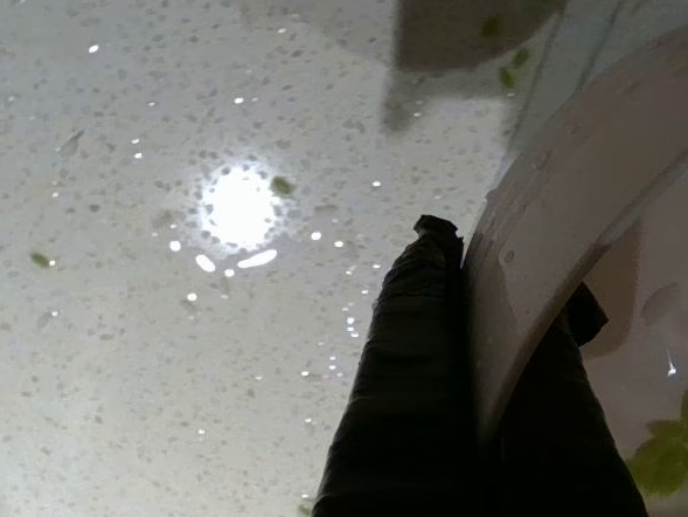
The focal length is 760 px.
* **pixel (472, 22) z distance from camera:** 28.4 centimetres
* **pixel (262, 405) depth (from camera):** 33.9 centimetres
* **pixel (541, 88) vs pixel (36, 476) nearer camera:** Pixel (541, 88)
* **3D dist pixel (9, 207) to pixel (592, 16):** 23.9 centimetres
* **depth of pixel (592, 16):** 28.0 centimetres
